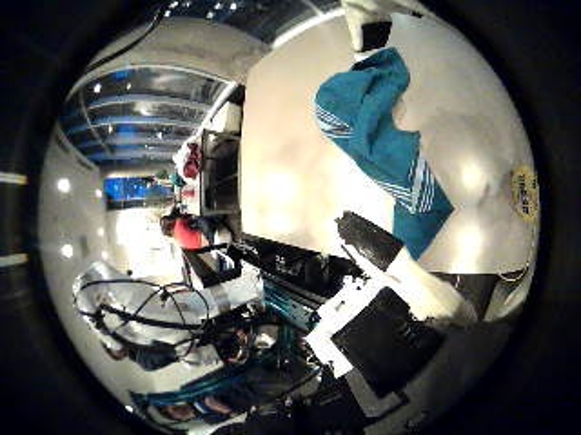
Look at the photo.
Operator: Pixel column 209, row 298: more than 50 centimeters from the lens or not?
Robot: No.
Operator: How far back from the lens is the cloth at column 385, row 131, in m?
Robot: 0.199 meters.
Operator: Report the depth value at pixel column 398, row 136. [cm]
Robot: 18.1 centimeters.
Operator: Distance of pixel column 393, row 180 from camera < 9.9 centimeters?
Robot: No.
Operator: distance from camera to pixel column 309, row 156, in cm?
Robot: 36.3 centimeters.
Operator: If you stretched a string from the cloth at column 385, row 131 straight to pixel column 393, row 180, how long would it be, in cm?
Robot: 9.9 centimeters.
